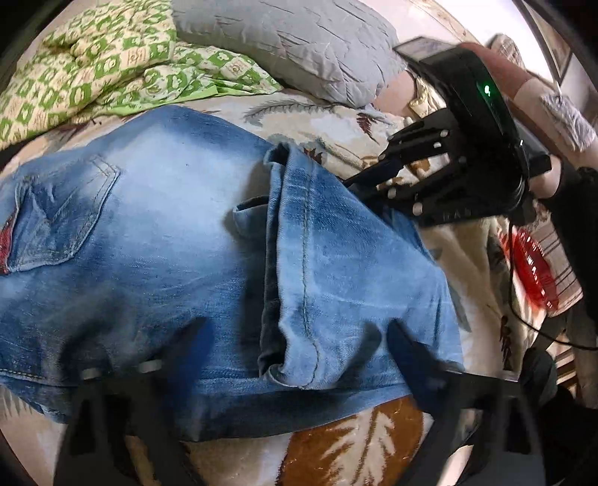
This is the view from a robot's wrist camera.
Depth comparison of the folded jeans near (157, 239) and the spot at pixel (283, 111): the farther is the spot at pixel (283, 111).
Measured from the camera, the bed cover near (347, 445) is 106 mm away.
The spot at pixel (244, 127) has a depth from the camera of 267 mm.
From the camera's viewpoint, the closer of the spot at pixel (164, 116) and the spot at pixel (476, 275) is the spot at pixel (164, 116).
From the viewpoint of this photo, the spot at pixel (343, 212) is 126 mm away.
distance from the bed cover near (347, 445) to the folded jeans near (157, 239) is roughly 170 mm
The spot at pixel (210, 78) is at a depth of 300 mm.
